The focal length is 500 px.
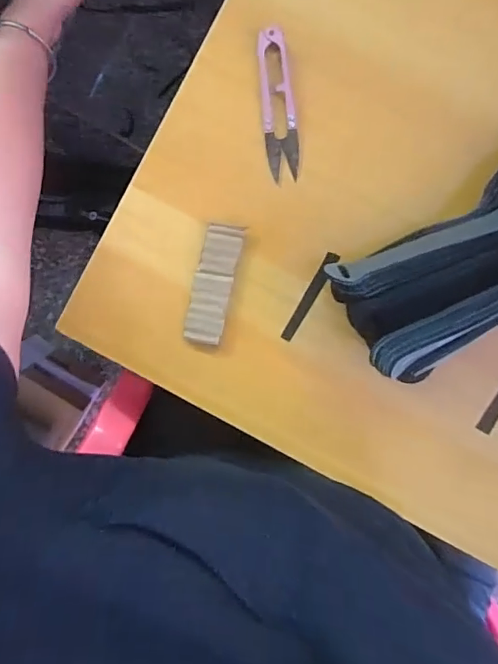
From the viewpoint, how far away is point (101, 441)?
0.42m

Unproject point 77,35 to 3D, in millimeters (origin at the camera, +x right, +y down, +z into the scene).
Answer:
(-274, -473, 733)

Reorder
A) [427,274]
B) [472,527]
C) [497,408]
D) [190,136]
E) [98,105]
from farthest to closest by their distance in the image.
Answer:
[98,105]
[472,527]
[497,408]
[190,136]
[427,274]

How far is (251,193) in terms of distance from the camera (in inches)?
14.19

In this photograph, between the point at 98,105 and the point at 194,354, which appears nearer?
the point at 194,354

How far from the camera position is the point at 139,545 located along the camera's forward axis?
0.23 m

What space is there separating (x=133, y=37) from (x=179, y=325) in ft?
2.06

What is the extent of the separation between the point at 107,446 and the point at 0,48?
1.028 feet

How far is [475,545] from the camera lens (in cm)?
45.2

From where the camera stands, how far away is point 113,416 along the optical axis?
1.432ft

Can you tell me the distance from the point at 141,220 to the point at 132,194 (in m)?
0.02

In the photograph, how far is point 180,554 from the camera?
230 millimetres

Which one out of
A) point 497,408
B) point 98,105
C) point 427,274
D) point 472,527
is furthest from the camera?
point 98,105

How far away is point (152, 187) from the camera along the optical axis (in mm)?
357

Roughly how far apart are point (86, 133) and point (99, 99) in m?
0.06

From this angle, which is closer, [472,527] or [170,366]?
[170,366]

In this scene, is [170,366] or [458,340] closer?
[458,340]

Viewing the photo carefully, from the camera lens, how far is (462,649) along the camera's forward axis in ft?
0.89

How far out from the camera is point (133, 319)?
375 mm

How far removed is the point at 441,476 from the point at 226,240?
0.27 meters

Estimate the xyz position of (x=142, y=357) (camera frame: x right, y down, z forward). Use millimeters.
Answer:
(-81, 17, 377)

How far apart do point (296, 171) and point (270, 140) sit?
0.03 m

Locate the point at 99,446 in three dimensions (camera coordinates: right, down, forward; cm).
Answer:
(-12.5, 9.2, 42.3)
